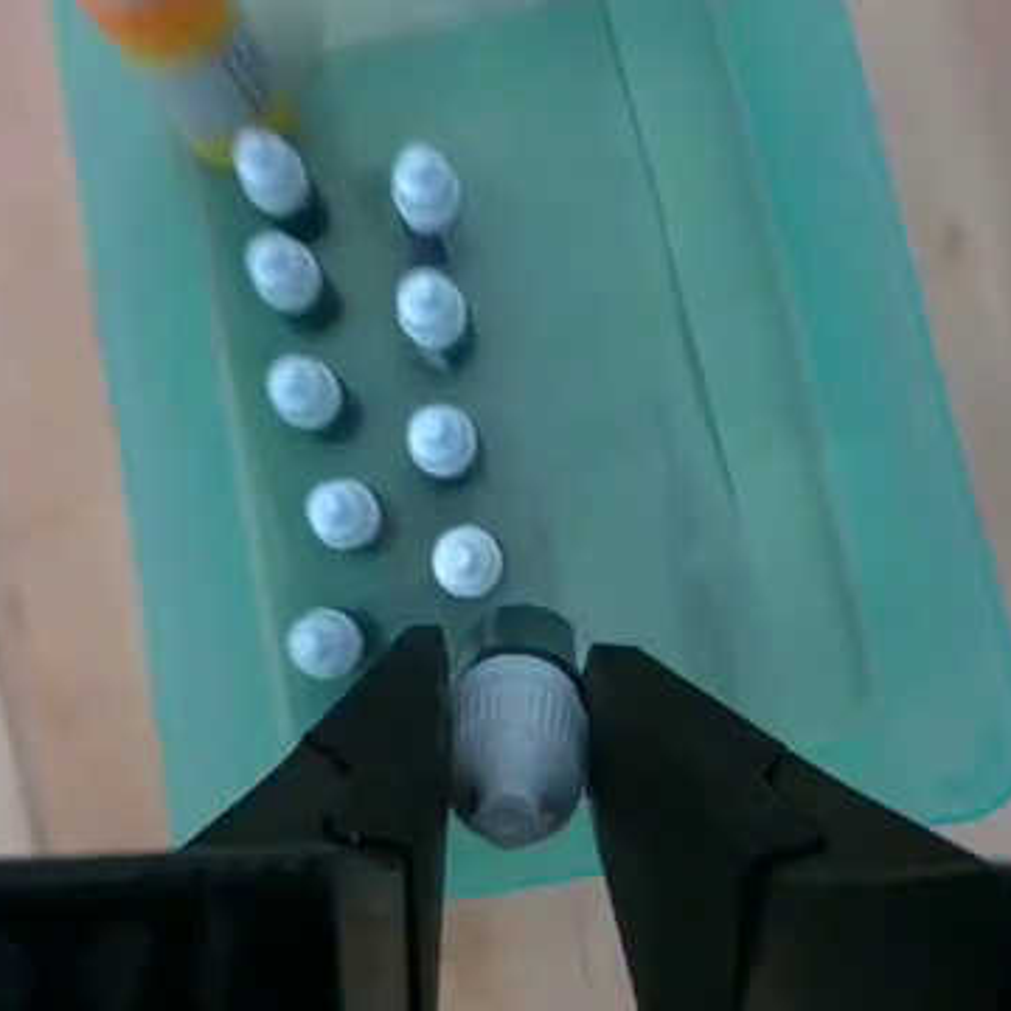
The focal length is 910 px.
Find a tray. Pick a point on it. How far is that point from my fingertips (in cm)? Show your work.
Where the fingertips would meet: pixel (527, 673), depth ~ 11.0 cm
Tray: pixel (801, 481), depth ~ 25.8 cm
Forward = object depth - fingertip depth = 25.8 - 11.0 = 14.8 cm
Right of the fingertips ~ 9.2 cm
Down from the fingertips ~ -2.9 cm
Total distance = sqrt(forward**2 + right**2 + down**2) = sqrt(14.8**2 + 9.2**2 + (-2.9)**2) = 17.7 cm
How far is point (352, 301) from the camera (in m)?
0.278
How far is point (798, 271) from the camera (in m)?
0.263
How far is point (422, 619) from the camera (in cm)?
26.8
